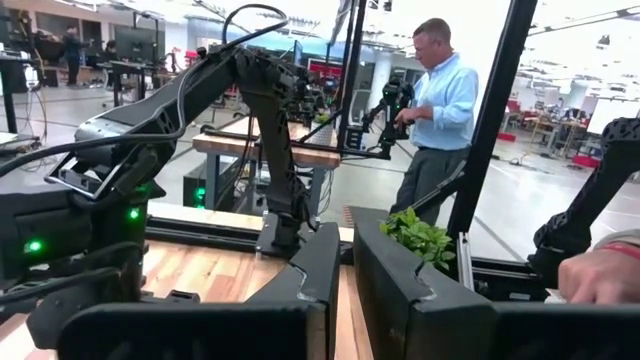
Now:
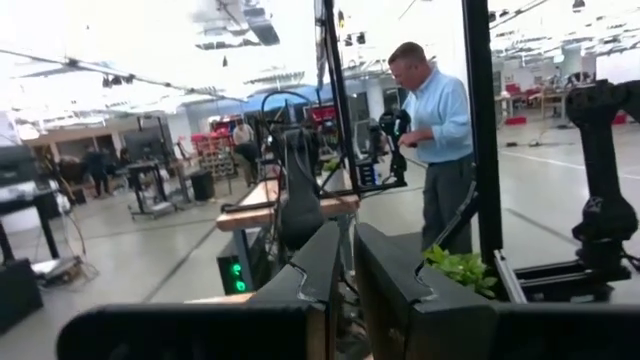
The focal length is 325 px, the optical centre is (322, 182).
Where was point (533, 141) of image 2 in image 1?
[514, 160]
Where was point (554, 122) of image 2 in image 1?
[539, 149]
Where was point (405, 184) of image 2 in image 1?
[389, 158]
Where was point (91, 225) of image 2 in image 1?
[58, 111]
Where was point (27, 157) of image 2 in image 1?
[1, 15]
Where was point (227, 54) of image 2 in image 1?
out of view
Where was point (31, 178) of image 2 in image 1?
[1, 40]
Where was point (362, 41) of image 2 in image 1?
[388, 8]
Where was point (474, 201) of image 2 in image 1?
[458, 179]
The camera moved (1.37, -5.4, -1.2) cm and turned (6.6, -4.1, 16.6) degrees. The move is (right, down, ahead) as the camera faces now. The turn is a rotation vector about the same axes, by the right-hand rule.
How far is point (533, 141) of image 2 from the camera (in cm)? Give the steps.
Same point in image 1: (514, 160)
Lens distortion: small
Without the rotation = (514, 160) rotated by (-6.6, 4.1, -16.6) degrees = (535, 138)
Disparity in y = 138 - 141 = -3 px, too small to triangulate
Depth by eye ≈ 522.3 cm
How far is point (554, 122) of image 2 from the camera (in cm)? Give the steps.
Same point in image 1: (539, 149)
Lens distortion: small
Without the rotation = (539, 149) rotated by (-6.6, 4.1, -16.6) degrees = (556, 119)
Disparity in y = 119 - 122 = -3 px, too small to triangulate
Depth by eye ≈ 490.3 cm
